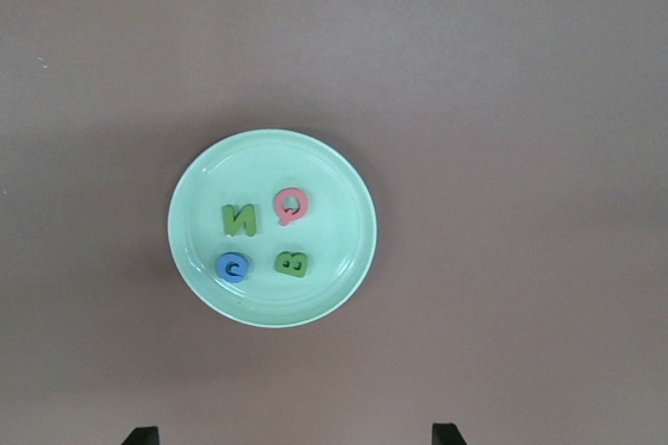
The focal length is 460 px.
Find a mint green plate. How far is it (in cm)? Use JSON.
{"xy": [243, 170], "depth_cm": 43.7}
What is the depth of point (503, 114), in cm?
43.2
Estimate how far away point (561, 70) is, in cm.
41.9
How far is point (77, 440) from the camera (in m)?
0.548
